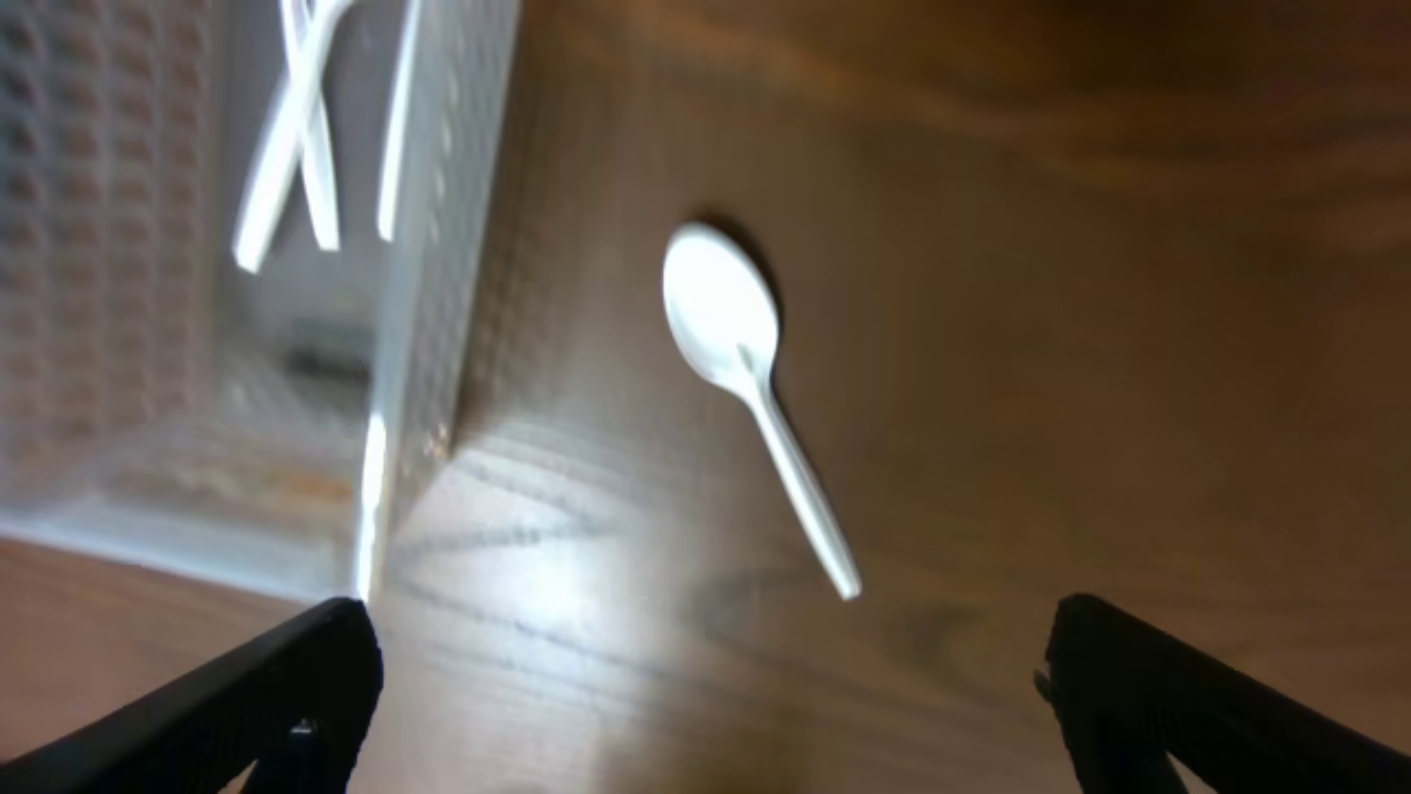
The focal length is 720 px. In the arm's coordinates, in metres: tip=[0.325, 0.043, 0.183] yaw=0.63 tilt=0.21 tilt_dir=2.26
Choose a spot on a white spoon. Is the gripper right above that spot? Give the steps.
White spoon: pixel (722, 316)
Spot straight below the gripper: (707, 373)
Offset right in the picture: about 0.006 m
Offset up in the picture: about 0.023 m
Picture right, in the arm's axes = (cos(yaw), sin(yaw)) = (cos(0.63), sin(0.63)) = (0.808, 0.589)
Picture up, in the arm's axes = (-sin(yaw), cos(yaw)) = (-0.589, 0.808)
Move = offset right * picture right + offset up * picture up = 0.006 * (0.808, 0.589) + 0.023 * (-0.589, 0.808) = (-0.009, 0.022) m
Target = tip + move = (0.325, 0.043) + (-0.009, 0.022) = (0.316, 0.065) m
Length of the move = sqrt((-0.009)^2 + 0.022^2) = 0.024 m
Lined up (within 0.02 m)? 0.024 >= 0.02, so no
